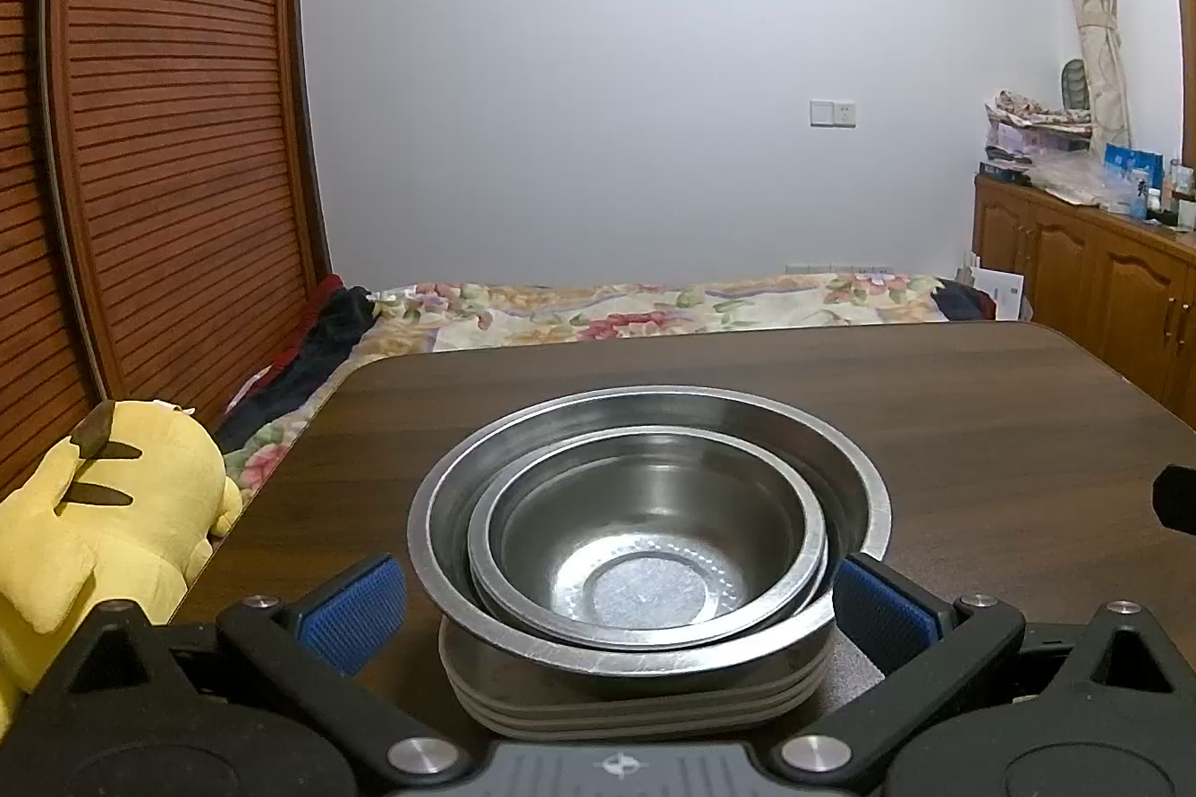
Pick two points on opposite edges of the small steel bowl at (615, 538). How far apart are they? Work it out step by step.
Actual size ≈ 12.8 cm
Opposite edges: (468, 551), (824, 524)
Size in the image = √((824 - 468)² + (551 - 524)²) = 357 px
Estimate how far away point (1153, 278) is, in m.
1.208
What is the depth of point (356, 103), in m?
1.966
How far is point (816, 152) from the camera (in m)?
2.064
